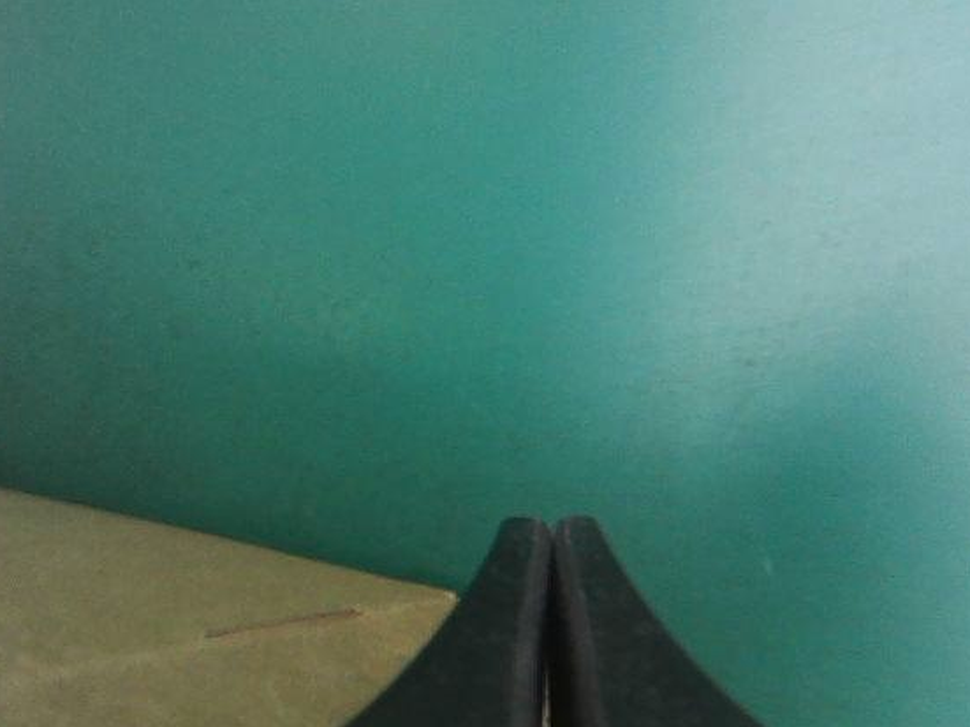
How far are the fingers' ends from the teal-green cover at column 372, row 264?
a. 19 cm
b. 5 cm
c. 9 cm
=> a
